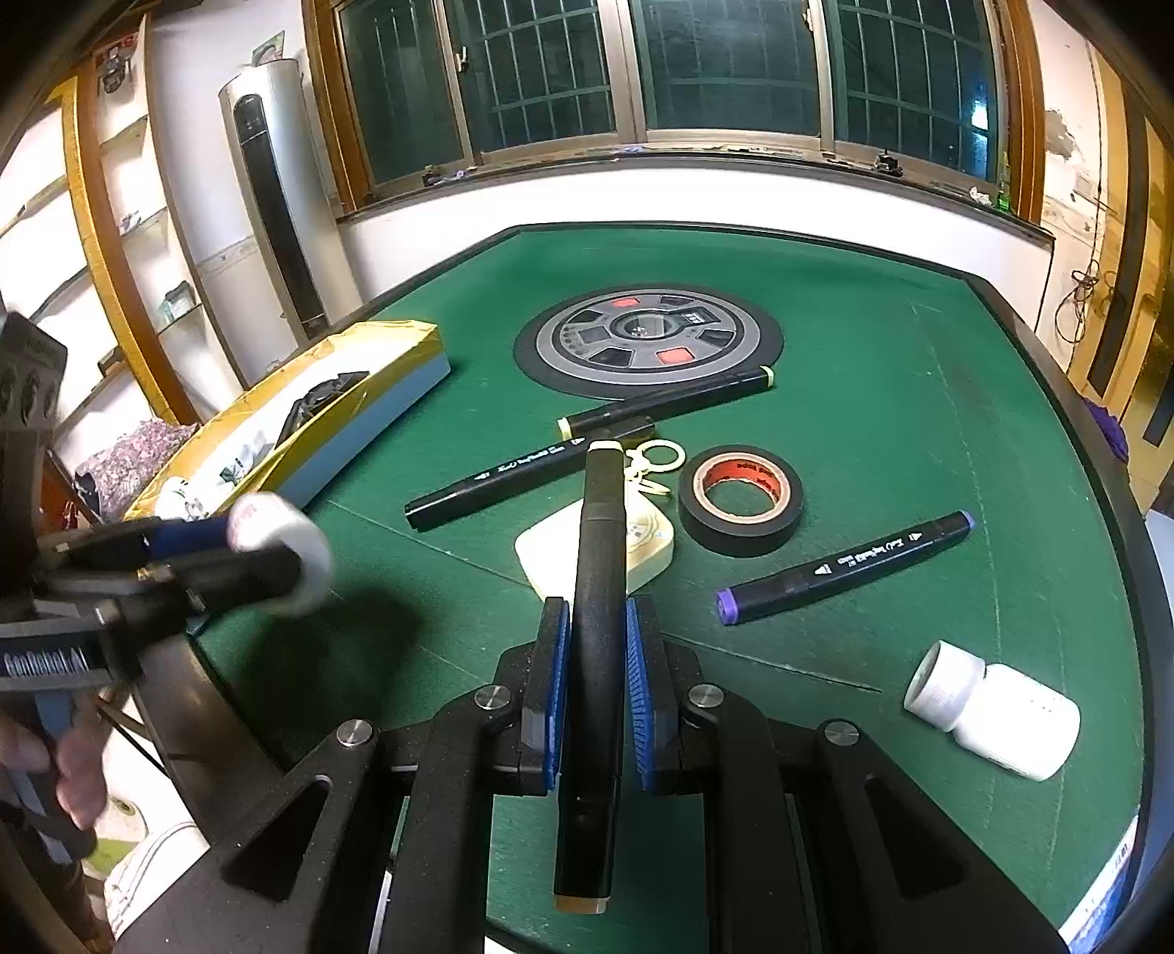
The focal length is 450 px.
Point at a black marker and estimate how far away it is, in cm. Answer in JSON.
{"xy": [544, 465], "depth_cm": 22.2}
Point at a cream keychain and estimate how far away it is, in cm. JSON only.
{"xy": [548, 548], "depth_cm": 17.5}
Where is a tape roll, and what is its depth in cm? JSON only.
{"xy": [731, 534], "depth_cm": 17.4}
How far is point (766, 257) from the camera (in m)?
0.473
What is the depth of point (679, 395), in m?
0.254
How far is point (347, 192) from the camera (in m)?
1.397
